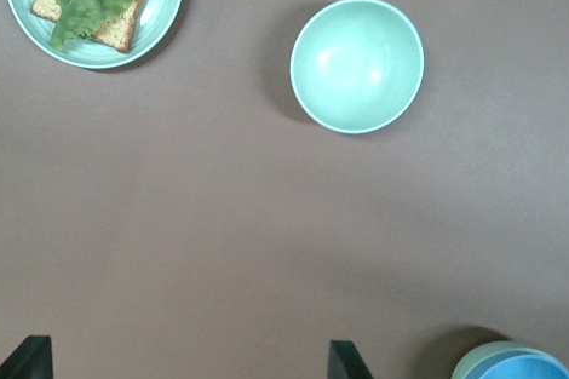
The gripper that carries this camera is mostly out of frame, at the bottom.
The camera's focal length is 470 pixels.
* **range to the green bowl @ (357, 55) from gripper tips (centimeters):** 43.8
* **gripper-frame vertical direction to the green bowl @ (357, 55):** up
